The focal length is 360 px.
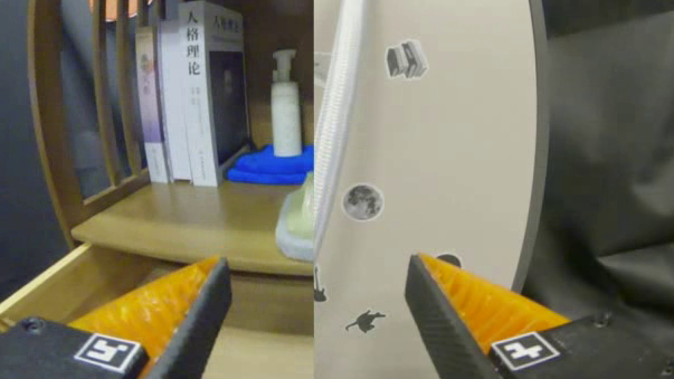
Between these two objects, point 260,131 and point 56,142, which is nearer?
point 56,142

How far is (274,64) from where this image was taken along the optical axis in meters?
0.546

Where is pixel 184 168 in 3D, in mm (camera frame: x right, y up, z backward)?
(-204, 26, -456)

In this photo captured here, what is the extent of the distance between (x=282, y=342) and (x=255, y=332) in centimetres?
3.3

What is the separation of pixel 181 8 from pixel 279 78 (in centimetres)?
20.5

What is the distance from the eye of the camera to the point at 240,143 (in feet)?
1.785

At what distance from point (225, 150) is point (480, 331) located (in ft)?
1.471

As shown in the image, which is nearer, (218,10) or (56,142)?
(56,142)

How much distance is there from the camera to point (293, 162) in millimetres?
479

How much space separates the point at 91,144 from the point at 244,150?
0.859 meters

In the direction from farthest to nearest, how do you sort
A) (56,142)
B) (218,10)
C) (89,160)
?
(89,160) > (218,10) > (56,142)

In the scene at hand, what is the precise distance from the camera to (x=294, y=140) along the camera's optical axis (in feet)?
1.747

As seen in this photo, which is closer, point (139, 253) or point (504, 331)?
point (504, 331)

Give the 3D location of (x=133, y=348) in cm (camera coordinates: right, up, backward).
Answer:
(-4.9, -5.0, -7.2)

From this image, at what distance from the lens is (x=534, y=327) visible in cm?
8.9

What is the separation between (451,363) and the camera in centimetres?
9.2

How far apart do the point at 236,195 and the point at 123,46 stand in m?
0.262

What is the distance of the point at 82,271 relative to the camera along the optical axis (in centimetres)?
29.6

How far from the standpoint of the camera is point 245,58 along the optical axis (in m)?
0.537

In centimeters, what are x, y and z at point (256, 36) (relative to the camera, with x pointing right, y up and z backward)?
(-13.2, 28.2, -52.7)

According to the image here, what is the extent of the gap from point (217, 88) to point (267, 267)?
29.3cm

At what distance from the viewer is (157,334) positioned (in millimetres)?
88

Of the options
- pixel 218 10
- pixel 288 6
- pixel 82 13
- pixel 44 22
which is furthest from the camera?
pixel 82 13
